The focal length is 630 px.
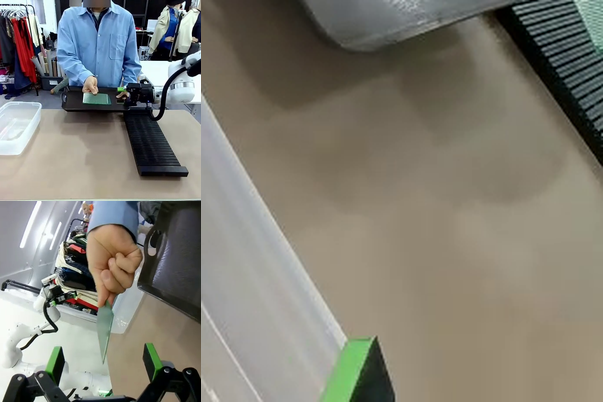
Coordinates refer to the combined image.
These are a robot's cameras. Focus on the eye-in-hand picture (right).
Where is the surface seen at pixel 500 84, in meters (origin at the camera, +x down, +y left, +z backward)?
(-0.129, -0.108, -0.692)

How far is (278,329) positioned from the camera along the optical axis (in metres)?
0.369

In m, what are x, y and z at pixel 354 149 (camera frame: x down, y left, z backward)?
(-0.043, 0.041, -0.535)

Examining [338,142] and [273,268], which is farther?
[338,142]

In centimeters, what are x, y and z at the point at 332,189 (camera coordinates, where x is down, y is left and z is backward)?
(-0.9, 5.5, -50.4)

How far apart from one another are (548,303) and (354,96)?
0.853 feet

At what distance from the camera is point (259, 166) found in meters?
0.475

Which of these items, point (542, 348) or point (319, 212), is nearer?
point (319, 212)

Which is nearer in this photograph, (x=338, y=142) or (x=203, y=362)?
(x=203, y=362)

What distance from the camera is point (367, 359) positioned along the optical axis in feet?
0.442

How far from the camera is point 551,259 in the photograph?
607mm

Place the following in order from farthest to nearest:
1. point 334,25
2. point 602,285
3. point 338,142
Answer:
point 602,285
point 338,142
point 334,25

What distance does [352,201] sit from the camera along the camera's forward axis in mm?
509

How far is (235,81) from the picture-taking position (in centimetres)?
49.6

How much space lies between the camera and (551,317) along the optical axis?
0.570 m

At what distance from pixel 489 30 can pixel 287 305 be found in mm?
489

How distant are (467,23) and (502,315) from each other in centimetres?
35.1

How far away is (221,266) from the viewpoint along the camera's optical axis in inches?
15.28

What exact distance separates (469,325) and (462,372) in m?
0.044

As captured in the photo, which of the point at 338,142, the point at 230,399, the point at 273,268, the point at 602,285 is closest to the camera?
the point at 273,268

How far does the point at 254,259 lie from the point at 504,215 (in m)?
0.305

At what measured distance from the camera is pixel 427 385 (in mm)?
467

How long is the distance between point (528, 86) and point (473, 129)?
5.28 inches
